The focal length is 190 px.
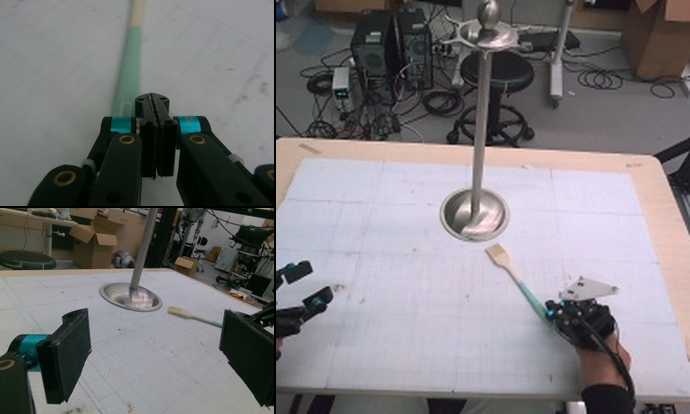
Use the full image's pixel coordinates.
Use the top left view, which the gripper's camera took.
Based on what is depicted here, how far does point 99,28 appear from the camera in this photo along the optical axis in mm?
144

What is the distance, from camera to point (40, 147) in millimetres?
102

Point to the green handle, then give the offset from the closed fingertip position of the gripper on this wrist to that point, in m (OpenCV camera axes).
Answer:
(129, 68), offset (-0.010, -0.030, 0.016)

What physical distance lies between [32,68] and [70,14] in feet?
0.18

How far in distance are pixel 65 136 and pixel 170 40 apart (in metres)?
0.10

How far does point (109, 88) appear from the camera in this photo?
11.9 centimetres

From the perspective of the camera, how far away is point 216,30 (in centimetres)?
15.2

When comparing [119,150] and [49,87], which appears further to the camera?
[49,87]

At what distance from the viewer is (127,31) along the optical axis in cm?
14.4

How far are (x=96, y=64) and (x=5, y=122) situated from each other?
66mm

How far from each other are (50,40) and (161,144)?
0.12 meters

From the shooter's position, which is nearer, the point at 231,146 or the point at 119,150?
the point at 119,150

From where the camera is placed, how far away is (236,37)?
0.491 feet

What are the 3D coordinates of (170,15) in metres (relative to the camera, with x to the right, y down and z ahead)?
(0.027, -0.072, 0.155)

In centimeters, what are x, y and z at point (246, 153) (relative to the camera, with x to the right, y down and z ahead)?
(6.3, 3.0, 11.0)

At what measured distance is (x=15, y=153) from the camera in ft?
0.33

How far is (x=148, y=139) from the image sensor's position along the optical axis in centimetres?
7.5

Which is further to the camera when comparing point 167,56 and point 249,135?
point 167,56
